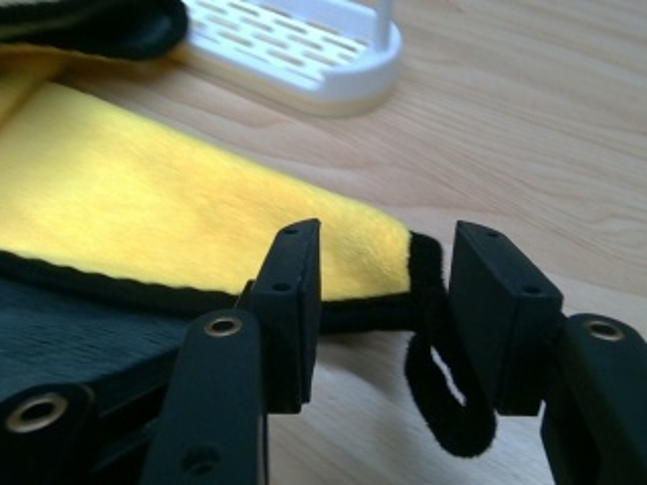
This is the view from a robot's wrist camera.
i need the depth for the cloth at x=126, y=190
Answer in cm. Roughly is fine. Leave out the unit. 17
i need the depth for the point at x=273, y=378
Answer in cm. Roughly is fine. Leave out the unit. 8
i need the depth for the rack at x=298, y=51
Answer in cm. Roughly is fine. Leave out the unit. 23
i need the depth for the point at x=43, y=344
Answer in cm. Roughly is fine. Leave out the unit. 12
